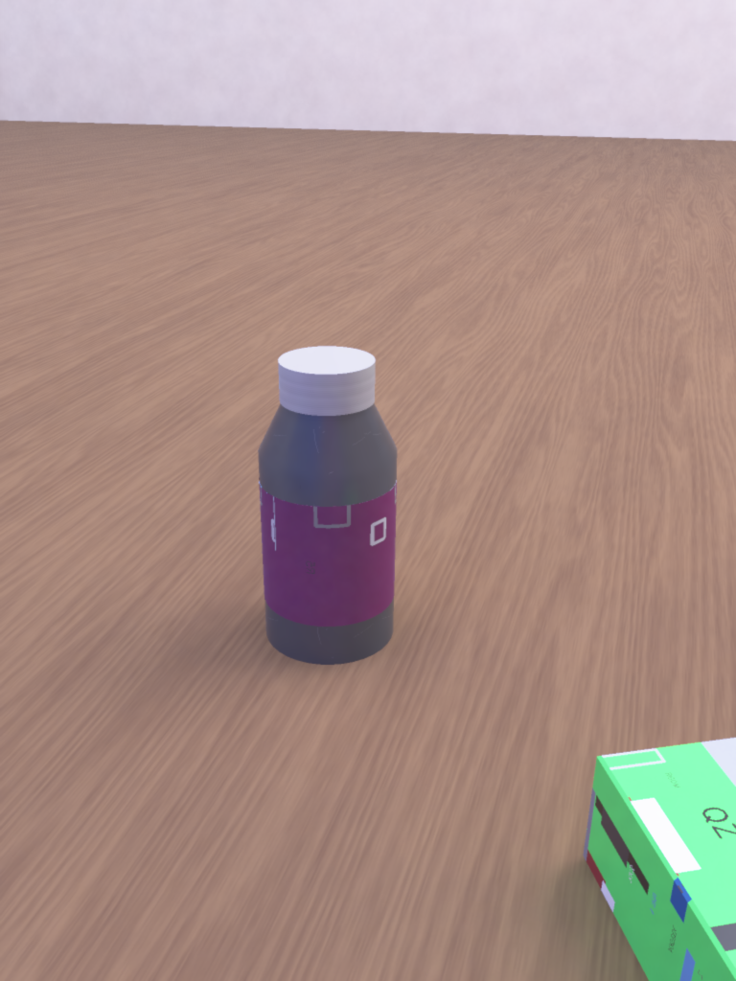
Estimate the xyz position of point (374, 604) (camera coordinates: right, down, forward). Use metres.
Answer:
(0.002, 0.037, 0.305)

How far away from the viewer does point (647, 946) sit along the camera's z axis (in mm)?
201

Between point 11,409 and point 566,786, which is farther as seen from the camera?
point 11,409

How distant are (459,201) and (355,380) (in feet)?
3.801

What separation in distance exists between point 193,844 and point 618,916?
0.105m

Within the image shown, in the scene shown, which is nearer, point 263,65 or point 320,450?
point 320,450

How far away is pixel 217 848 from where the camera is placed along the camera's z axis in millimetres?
236

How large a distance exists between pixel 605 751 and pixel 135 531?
0.217m

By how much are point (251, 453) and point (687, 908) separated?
13.09 inches

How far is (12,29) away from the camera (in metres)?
3.036

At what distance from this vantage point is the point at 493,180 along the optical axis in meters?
1.613

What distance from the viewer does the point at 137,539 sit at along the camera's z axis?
38.8cm

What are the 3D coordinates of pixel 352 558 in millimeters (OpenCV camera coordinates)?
(-5, 22, 293)

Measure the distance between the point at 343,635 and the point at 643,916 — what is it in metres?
0.131

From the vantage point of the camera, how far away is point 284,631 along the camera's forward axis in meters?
0.309

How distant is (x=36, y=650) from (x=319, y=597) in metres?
0.100

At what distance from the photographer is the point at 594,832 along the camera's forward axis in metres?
0.225

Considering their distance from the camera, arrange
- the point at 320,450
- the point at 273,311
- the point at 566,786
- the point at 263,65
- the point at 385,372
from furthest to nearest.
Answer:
the point at 263,65 → the point at 273,311 → the point at 385,372 → the point at 320,450 → the point at 566,786

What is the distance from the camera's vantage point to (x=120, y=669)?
1.000ft

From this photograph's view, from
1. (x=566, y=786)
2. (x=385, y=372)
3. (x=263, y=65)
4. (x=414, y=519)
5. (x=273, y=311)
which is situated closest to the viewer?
(x=566, y=786)

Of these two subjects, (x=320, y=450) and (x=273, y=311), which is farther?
(x=273, y=311)

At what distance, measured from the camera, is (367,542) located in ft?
0.963

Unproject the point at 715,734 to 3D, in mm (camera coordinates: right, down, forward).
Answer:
(104, 73, 277)
